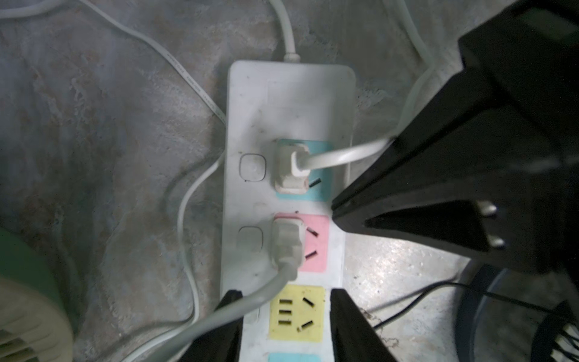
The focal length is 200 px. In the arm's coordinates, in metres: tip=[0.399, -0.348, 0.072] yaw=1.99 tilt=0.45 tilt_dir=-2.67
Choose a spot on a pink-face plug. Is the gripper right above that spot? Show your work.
Pink-face plug: at (287, 245)
Going straight down, the gripper lands at: (288, 253)
Error right in the picture ≈ 0.000 m
Error up in the picture ≈ 0.020 m
Picture right, in the arm's axes = (cos(yaw), sin(yaw)) = (cos(1.99), sin(1.99)) = (-0.407, 0.913)
Picture up, in the arm's axes = (-sin(yaw), cos(yaw)) = (-0.913, -0.407)
Move = error right * picture right + error up * picture up = 0.000 * (-0.407, 0.913) + 0.020 * (-0.913, -0.407) = (-0.018, -0.008) m
Goal = tip + move = (0.399, -0.348) + (-0.018, -0.008) = (0.381, -0.356) m
Length of the move = sqrt((-0.018)^2 + (-0.008)^2) = 0.01970 m
Lined up (within 0.02 m)? 0.01970 < 0.02, so yes
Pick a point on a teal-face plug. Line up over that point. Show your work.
Teal-face plug: at (290, 169)
Going straight down, the gripper lands at: (288, 253)
Error right in the picture ≈ 0.001 m
Error up in the picture ≈ 0.057 m
Picture right, in the arm's axes = (cos(yaw), sin(yaw)) = (cos(1.99), sin(1.99)) = (-0.407, 0.913)
Picture up, in the arm's axes = (-sin(yaw), cos(yaw)) = (-0.913, -0.407)
Move = error right * picture right + error up * picture up = 0.001 * (-0.407, 0.913) + 0.057 * (-0.913, -0.407) = (-0.052, -0.022) m
Goal = tip + move = (0.399, -0.348) + (-0.052, -0.022) = (0.347, -0.370) m
Length of the move = sqrt((-0.052)^2 + (-0.022)^2) = 0.056 m
Already lined up (within 0.02 m)? 0.056 >= 0.02, so no
